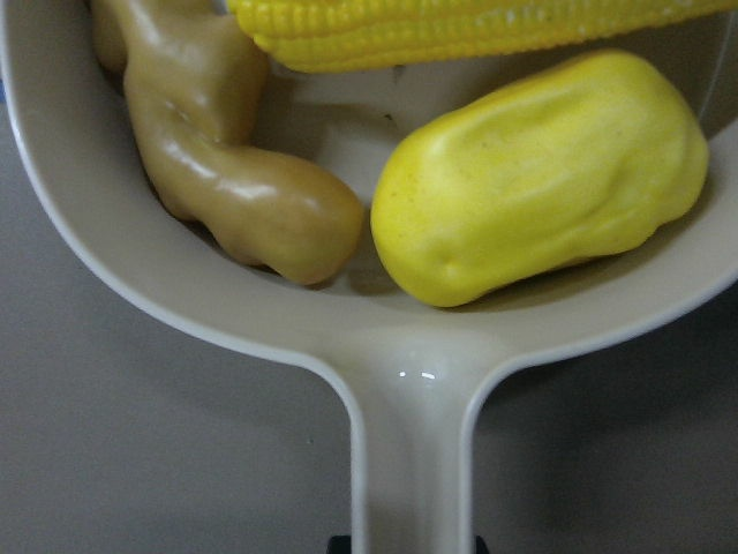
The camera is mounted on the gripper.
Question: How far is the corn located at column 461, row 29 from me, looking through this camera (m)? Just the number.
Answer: 0.138

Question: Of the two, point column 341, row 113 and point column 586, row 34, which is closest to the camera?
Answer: point column 586, row 34

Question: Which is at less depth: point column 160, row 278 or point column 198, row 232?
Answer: point column 160, row 278

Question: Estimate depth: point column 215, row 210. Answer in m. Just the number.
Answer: 0.160

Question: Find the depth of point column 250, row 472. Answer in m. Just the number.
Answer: 0.192

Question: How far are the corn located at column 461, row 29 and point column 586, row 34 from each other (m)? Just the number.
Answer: 0.032

